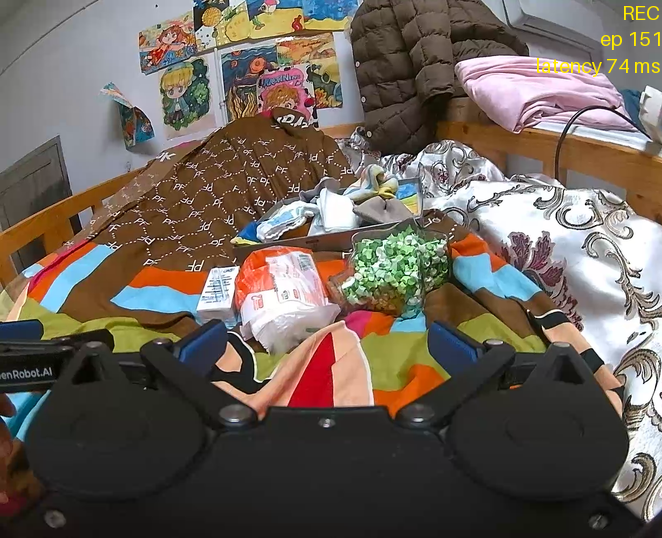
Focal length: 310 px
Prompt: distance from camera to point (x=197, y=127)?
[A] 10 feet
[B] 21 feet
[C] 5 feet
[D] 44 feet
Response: [C] 5 feet

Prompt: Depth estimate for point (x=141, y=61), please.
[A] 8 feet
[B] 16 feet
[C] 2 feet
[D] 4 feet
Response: [D] 4 feet

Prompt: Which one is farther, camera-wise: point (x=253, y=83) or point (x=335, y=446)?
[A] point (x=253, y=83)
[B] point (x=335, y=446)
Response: [A] point (x=253, y=83)

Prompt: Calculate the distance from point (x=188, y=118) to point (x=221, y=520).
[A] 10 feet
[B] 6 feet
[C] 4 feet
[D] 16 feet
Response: [B] 6 feet

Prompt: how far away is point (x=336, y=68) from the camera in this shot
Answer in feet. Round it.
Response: 5 feet

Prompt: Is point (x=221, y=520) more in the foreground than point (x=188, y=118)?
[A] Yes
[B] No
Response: [A] Yes

